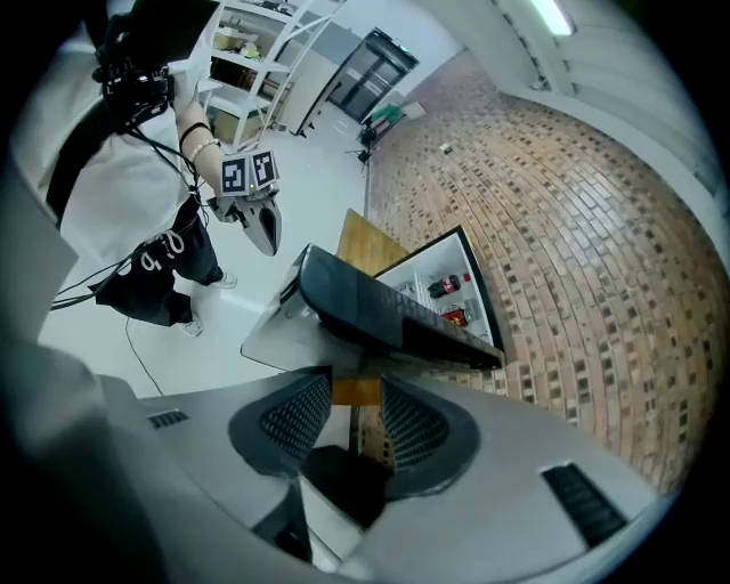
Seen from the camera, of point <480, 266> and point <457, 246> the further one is point <457, 246>.
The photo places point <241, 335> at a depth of 96.5 centimetres.
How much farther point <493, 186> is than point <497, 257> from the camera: 12.6 centimetres.
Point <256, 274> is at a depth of 119.0 centimetres.
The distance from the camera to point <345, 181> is 261.3 centimetres.
